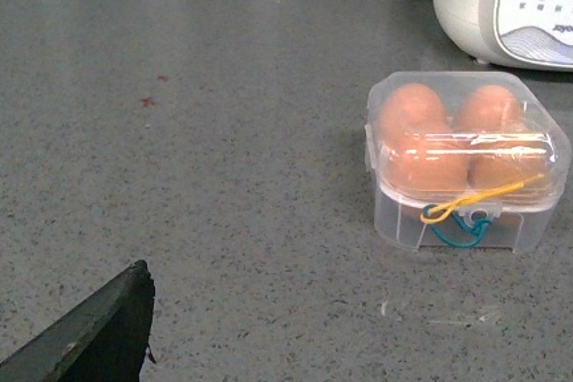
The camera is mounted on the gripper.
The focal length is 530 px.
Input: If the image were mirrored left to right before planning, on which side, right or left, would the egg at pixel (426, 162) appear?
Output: left
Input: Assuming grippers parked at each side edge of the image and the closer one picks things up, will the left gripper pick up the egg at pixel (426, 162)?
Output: no
